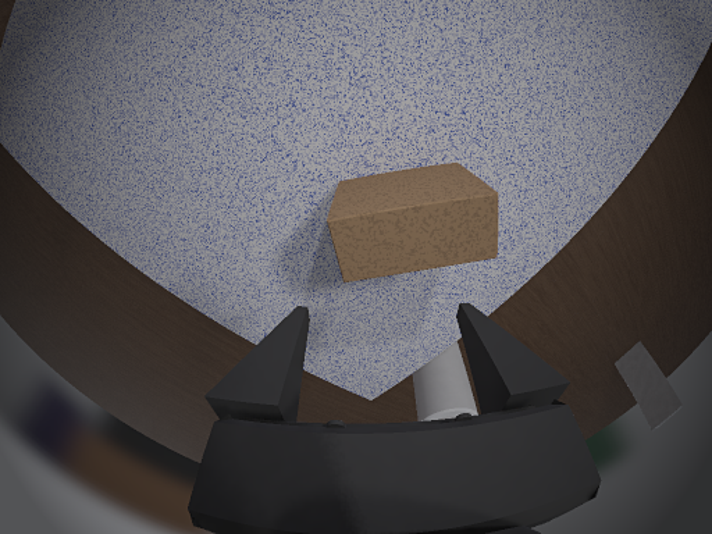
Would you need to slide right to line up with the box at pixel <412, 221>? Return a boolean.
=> True
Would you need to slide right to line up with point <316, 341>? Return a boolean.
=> False
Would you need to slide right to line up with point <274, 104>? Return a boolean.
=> False
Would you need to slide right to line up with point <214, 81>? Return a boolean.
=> False
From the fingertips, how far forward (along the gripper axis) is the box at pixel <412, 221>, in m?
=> Roughly 0.040 m ahead of the tips.
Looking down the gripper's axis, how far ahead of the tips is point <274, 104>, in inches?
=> Close to 4.7 in.
